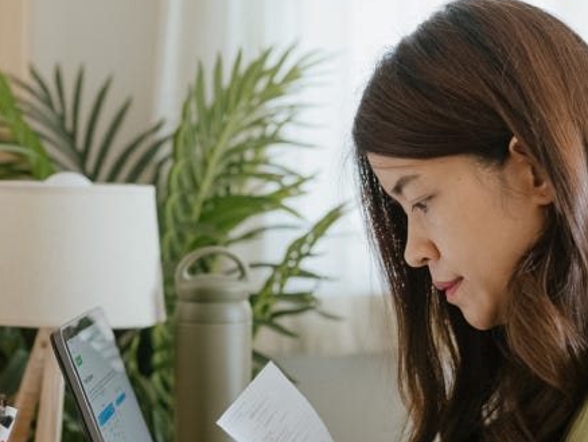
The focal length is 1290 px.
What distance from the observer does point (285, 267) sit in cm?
232

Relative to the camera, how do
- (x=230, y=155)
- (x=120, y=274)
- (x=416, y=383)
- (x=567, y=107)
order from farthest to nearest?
1. (x=230, y=155)
2. (x=120, y=274)
3. (x=416, y=383)
4. (x=567, y=107)

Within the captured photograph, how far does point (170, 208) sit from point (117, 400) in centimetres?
71

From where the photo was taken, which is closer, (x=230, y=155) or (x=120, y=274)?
(x=120, y=274)

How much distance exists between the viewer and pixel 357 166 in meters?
1.52

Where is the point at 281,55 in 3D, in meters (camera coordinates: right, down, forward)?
(-0.02, -0.32, 2.52)

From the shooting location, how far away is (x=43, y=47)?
2621 millimetres

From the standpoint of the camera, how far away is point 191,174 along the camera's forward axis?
2.34 meters

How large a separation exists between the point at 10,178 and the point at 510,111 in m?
1.40

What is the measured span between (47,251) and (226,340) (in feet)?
1.04

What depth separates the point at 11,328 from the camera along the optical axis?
7.45 ft

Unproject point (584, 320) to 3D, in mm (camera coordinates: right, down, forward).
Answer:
(286, 97, 1258)

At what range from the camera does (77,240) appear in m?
1.86

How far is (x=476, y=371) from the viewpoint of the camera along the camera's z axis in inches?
60.9

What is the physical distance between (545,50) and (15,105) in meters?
1.24

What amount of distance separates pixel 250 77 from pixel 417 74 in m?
1.03

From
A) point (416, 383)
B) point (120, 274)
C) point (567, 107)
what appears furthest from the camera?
point (120, 274)

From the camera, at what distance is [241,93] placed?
7.56 ft

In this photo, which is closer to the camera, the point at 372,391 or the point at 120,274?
the point at 120,274

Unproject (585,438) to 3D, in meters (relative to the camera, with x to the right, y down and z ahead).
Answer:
(0.27, 0.20, 1.17)

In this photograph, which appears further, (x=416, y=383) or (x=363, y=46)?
(x=363, y=46)

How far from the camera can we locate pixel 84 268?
186 centimetres

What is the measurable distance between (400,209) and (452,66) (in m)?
0.29
